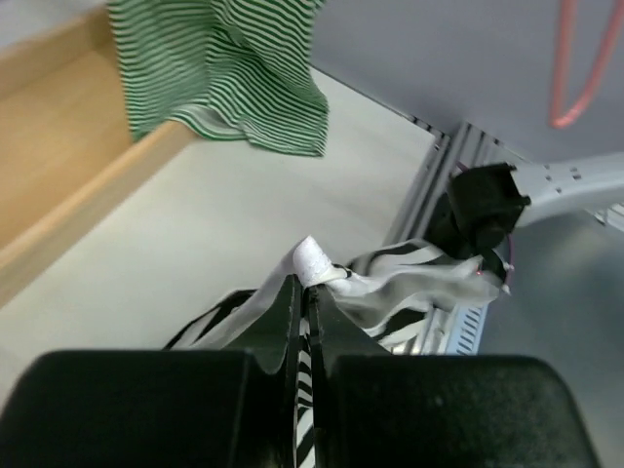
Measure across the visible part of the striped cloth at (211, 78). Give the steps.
True size ≈ 28.2 cm
Opposite edges: (122, 78), (311, 78)
Size in pixels = 311 - 122 = 189 px
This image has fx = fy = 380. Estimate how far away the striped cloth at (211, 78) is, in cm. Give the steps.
Distance = focal length · true size / size in pixels = 380 · 28.2 / 189 = 56.7 cm
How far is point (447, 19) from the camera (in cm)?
62.4
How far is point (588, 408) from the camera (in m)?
0.48
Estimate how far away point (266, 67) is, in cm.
53.8
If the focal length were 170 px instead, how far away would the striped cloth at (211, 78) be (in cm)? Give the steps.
Distance = focal length · true size / size in pixels = 170 · 28.2 / 189 = 25.4 cm
